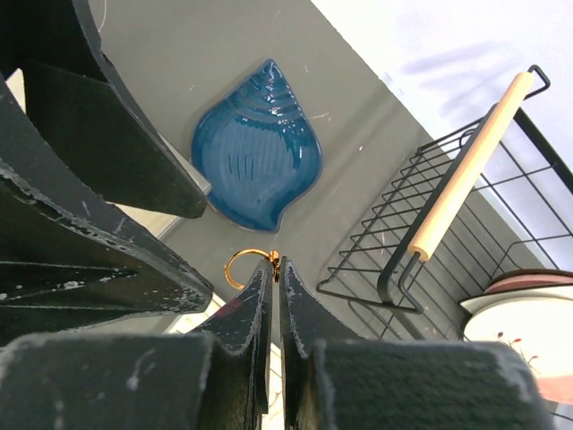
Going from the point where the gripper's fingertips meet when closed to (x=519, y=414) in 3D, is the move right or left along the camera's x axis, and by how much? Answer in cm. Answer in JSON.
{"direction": "right", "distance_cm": 2.4}

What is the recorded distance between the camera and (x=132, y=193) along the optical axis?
0.166 metres

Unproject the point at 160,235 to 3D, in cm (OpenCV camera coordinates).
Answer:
(-12.0, 1.6, 33.3)

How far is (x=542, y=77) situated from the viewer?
15.20 inches

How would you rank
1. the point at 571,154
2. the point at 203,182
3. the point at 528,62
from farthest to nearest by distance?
the point at 571,154, the point at 528,62, the point at 203,182

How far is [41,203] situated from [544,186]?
580 mm

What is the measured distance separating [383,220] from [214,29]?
0.339m

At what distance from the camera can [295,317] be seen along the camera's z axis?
0.085 meters

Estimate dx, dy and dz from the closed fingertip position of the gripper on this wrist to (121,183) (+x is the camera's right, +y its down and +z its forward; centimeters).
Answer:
(-7.3, -3.6, 1.2)

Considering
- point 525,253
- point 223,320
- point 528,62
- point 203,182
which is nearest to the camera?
point 223,320

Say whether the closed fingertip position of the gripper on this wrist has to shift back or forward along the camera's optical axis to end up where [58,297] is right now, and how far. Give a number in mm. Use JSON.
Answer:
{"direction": "back", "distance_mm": 39}

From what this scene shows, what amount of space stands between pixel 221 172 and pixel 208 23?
20.1 cm

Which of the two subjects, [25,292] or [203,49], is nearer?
[25,292]

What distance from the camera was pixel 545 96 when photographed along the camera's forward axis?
0.451 meters

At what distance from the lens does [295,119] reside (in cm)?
44.4

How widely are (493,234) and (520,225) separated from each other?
4.4 cm

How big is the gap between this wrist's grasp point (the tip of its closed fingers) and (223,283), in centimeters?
27.0

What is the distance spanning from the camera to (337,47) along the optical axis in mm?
522

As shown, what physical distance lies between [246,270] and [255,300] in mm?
325

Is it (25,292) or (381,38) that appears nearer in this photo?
(25,292)

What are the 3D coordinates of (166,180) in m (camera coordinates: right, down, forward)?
(-0.057, -0.018, 0.165)

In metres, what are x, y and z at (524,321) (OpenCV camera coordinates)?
(0.307, 0.133, 0.447)

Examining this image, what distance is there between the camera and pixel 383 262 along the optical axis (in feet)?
1.610

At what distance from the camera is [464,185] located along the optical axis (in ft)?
0.962

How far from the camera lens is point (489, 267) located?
1.808 feet

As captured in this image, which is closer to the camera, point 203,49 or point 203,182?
point 203,182

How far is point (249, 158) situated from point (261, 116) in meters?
0.057
